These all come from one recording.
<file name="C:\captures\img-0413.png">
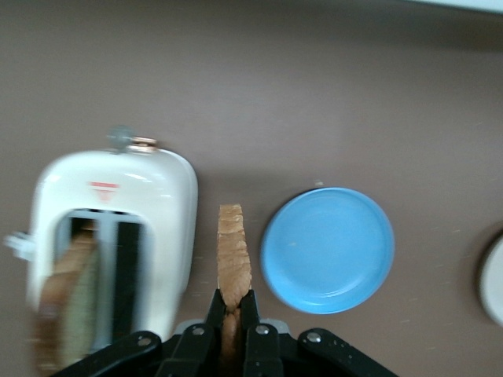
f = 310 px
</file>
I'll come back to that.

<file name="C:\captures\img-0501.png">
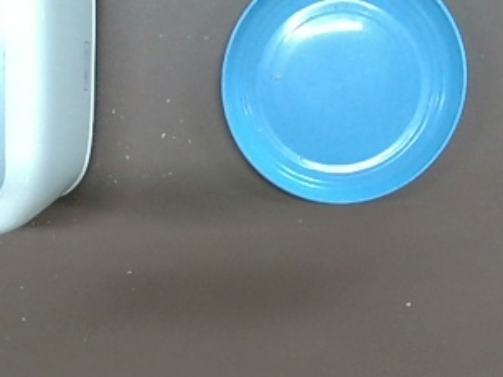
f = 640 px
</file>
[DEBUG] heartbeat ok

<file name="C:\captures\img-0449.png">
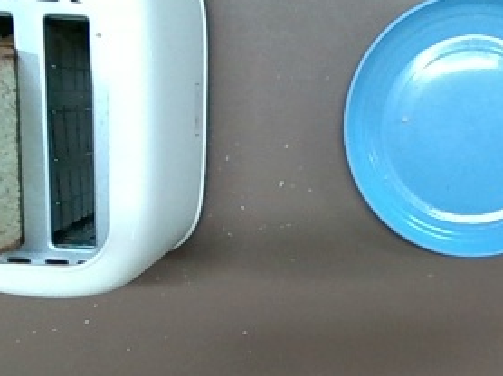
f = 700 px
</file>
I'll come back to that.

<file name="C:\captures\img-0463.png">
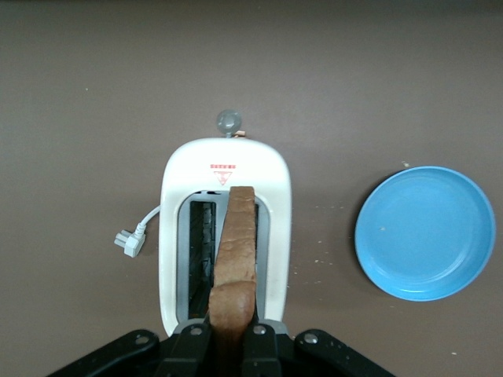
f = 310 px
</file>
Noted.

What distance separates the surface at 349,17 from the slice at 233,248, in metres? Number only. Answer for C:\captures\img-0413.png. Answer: 0.406
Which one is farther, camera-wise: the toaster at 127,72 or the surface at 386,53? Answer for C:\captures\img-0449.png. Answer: surface at 386,53
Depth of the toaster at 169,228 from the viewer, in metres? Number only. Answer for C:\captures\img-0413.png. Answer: 0.290
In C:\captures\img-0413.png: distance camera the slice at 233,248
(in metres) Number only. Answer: 0.171
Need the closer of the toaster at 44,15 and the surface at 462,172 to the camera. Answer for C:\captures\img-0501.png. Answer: toaster at 44,15
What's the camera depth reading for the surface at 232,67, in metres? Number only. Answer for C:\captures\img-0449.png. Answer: 0.550
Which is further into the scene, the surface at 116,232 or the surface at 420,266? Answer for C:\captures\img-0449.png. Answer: surface at 420,266
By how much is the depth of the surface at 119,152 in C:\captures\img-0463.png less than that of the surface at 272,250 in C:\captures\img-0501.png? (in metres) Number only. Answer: 0.131
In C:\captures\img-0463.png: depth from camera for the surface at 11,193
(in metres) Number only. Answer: 0.448
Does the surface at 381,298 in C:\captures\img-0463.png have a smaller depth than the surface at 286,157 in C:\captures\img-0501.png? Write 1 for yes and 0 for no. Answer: 1
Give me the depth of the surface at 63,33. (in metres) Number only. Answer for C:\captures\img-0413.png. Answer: 0.390
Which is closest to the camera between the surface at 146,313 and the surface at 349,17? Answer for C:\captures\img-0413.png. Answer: surface at 146,313
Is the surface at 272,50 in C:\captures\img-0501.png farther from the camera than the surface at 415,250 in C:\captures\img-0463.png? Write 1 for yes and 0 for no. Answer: 1
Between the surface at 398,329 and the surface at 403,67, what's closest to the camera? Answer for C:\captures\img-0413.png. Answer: surface at 403,67
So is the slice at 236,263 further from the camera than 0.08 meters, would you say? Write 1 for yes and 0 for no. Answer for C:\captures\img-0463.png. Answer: 1
